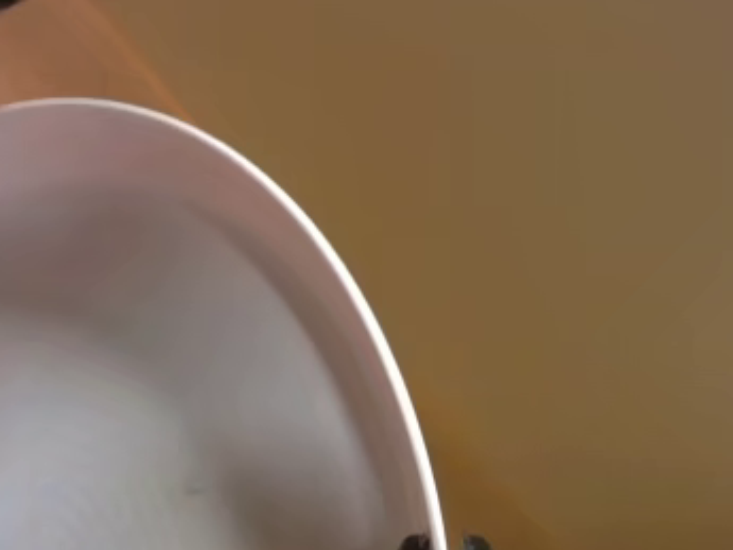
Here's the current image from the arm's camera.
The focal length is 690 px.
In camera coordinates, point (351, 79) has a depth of 59.7 cm.
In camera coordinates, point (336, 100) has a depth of 60.8 cm.
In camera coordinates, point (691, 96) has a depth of 52.2 cm.
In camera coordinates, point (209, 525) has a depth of 11.8 cm.
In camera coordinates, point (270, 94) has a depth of 62.2 cm.
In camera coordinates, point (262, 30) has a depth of 60.1 cm.
